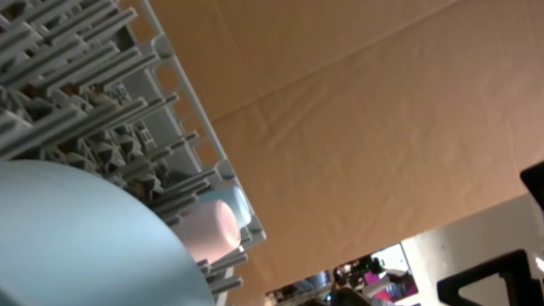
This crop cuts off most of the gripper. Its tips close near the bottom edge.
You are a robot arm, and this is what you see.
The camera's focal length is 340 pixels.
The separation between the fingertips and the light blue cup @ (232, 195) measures 14 in.
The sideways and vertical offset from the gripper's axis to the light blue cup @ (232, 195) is 1 in left and 5 in down.
